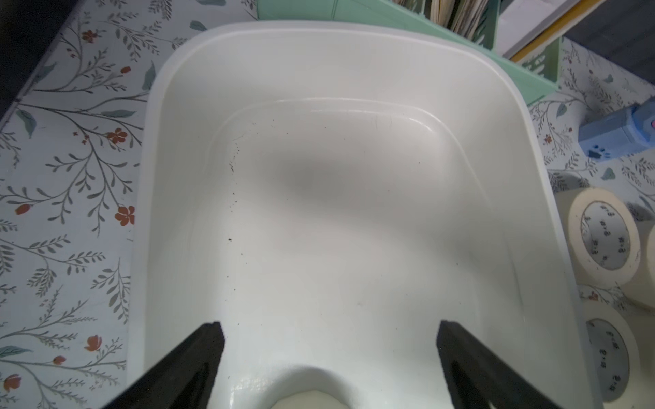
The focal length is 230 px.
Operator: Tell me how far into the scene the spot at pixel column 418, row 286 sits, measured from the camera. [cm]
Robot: 26.3 centimeters
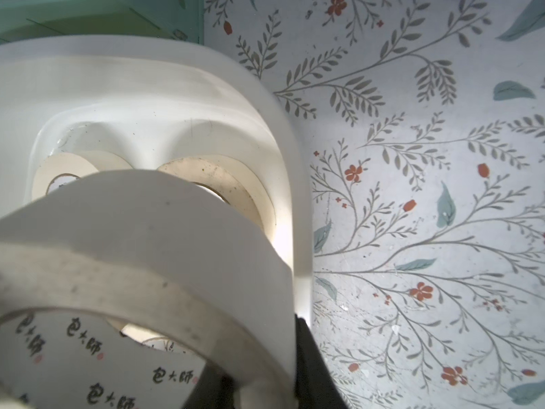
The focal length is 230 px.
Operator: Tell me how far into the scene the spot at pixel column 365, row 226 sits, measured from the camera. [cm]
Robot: 19.0 centimeters
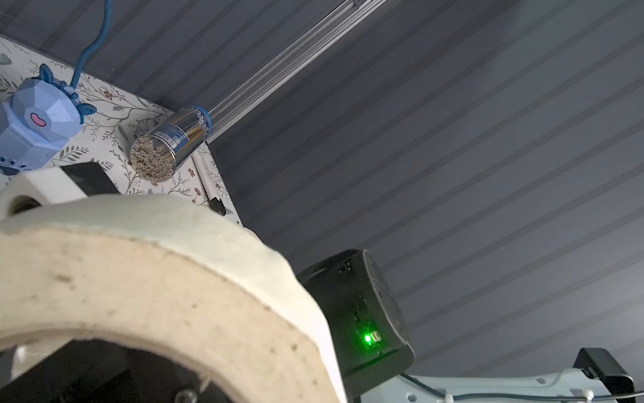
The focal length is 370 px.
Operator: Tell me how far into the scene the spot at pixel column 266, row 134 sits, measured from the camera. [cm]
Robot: 86.6 centimeters
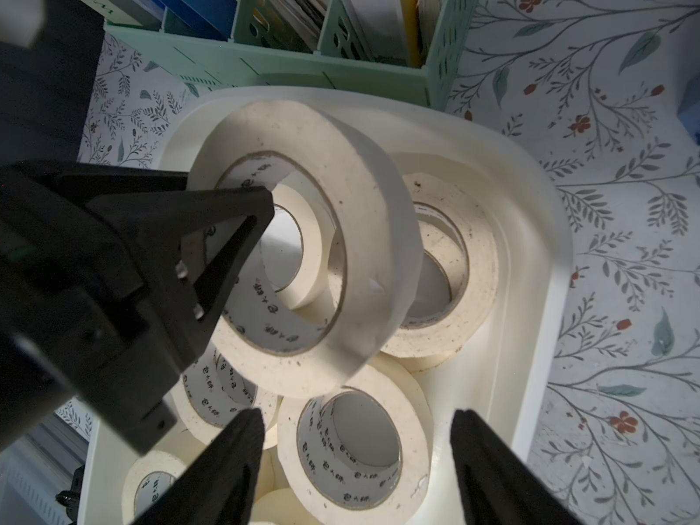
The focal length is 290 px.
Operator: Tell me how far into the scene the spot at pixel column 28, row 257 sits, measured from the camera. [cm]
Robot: 7.7 centimeters
